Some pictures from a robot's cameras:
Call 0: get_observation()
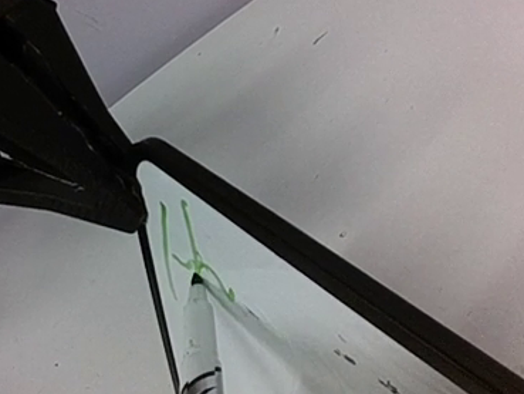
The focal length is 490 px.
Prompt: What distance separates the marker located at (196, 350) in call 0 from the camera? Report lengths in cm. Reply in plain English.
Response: Somewhere near 11.0 centimetres.

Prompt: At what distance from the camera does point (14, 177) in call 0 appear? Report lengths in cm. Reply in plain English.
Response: It's roughly 15.5 centimetres from the lens.

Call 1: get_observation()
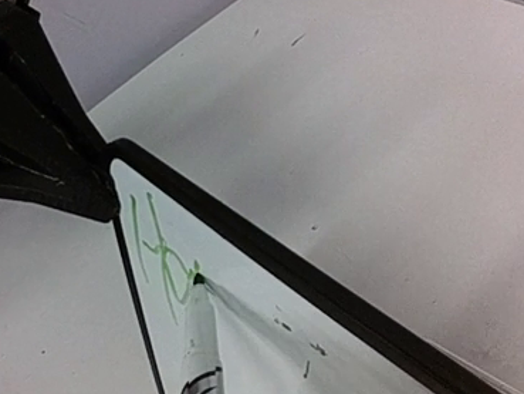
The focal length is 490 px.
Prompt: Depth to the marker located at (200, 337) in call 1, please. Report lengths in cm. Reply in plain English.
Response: That's 11.5 centimetres.

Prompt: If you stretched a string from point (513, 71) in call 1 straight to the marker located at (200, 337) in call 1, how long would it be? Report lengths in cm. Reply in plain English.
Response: That's roughly 43.2 centimetres.

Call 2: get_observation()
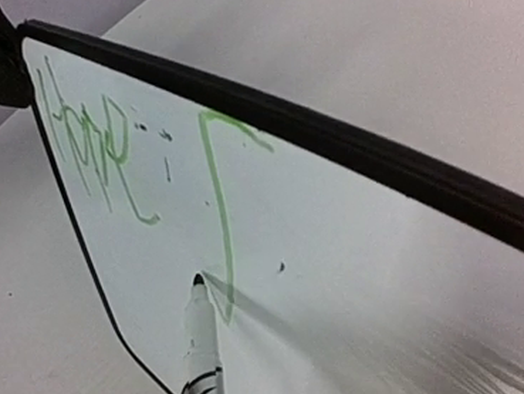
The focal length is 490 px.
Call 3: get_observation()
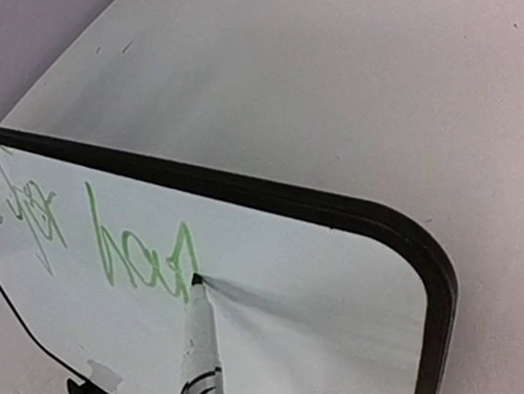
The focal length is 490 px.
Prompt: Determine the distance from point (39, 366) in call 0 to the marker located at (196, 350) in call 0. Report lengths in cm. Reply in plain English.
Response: The distance is about 30.8 centimetres.

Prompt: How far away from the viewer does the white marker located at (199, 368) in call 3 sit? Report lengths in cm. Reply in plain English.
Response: 10.5 centimetres.

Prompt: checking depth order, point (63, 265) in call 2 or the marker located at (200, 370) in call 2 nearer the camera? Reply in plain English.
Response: The marker located at (200, 370) in call 2 is closer to the camera.

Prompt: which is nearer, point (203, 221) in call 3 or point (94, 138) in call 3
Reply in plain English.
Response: It's point (203, 221) in call 3.

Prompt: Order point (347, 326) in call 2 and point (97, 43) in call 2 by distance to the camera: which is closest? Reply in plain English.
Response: I'd say point (347, 326) in call 2.

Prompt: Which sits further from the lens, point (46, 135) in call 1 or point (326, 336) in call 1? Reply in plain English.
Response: Point (46, 135) in call 1 is further.

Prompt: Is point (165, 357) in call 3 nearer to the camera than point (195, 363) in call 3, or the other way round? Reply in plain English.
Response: That would be point (195, 363) in call 3.

